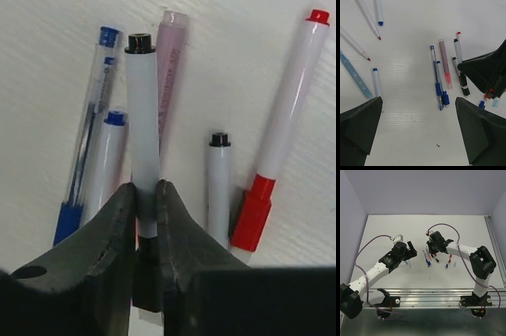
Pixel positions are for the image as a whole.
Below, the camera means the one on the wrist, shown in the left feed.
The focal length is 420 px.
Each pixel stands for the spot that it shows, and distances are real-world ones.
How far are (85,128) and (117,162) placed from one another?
22 mm

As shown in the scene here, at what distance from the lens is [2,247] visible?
0.714ft

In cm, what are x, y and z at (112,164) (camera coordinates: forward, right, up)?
(18.8, -2.5, 0.2)

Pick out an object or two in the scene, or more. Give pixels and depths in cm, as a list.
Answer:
- black-tipped white pen (141, 119): 13.3 cm
- red cap (252, 220): 18.3 cm

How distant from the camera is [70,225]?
20.1 centimetres

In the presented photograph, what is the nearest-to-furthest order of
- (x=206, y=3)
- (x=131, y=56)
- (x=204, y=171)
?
(x=131, y=56) → (x=206, y=3) → (x=204, y=171)

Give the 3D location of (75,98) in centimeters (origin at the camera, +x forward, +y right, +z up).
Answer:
(18.8, -4.2, 3.2)

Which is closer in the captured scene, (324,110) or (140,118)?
(140,118)

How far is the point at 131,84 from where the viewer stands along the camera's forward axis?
128 mm

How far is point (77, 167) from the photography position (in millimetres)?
196

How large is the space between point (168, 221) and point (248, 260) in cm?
10.3

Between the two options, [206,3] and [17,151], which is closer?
[206,3]

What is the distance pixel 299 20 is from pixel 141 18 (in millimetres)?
65

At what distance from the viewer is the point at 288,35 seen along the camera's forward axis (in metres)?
0.167

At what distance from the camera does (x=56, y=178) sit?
201mm

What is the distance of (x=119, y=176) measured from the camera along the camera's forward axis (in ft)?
0.630

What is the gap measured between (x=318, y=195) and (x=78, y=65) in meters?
0.120

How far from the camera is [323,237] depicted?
0.623 ft
